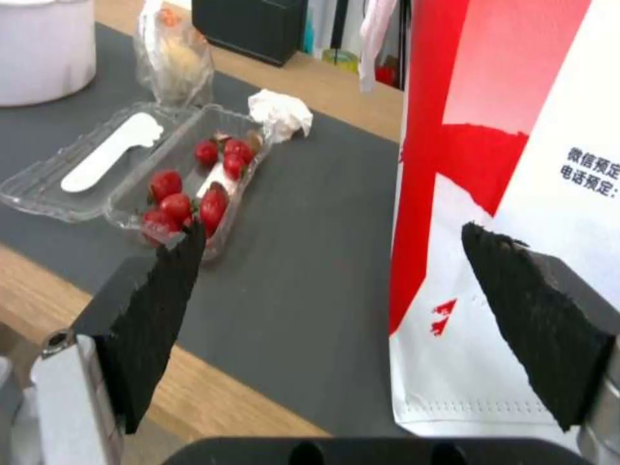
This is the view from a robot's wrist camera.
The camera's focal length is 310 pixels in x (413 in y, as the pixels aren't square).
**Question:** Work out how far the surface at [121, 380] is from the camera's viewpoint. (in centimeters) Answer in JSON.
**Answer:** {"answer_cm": 7.7}

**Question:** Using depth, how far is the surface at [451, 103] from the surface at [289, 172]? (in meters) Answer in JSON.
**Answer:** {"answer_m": 0.258}

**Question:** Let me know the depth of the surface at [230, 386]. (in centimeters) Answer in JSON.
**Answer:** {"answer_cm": 22.0}

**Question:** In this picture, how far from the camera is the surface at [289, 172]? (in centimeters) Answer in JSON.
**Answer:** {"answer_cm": 40.4}

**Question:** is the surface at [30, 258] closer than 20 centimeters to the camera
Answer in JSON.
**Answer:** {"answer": false}

